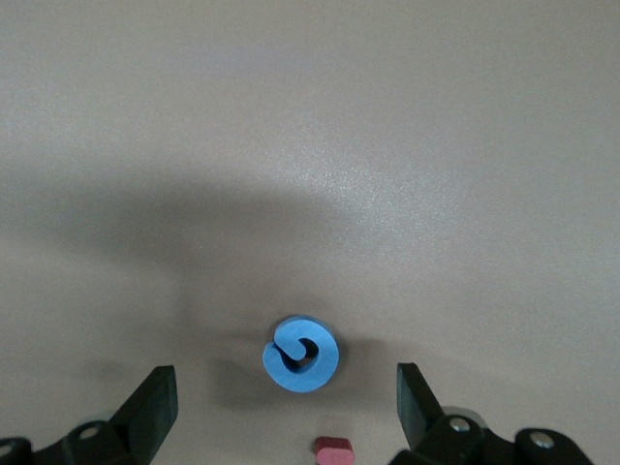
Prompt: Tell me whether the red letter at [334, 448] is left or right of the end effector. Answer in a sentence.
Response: To reach the red letter at [334, 448], the hand has to go right.

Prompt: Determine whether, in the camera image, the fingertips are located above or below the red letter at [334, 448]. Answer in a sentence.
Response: In the camera image, the fingertips are above the red letter at [334, 448].

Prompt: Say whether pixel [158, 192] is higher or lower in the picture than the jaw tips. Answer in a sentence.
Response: Pixel [158, 192] is higher in the picture.

